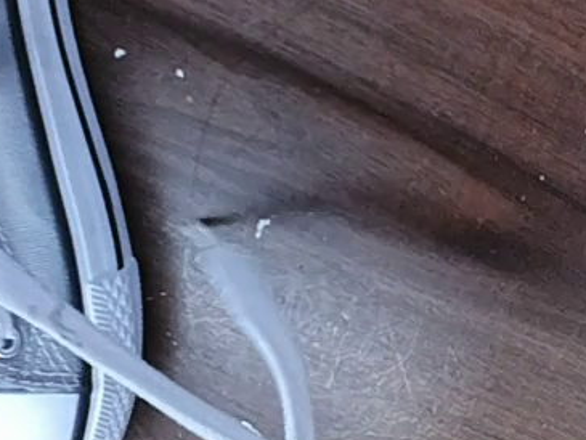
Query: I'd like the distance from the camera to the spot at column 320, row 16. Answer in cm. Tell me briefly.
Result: Close to 13 cm.
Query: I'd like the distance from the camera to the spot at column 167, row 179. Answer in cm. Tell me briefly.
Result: Close to 16 cm.
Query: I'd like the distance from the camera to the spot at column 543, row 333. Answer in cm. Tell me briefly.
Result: Close to 14 cm.
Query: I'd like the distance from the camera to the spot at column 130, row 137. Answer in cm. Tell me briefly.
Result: Close to 16 cm.
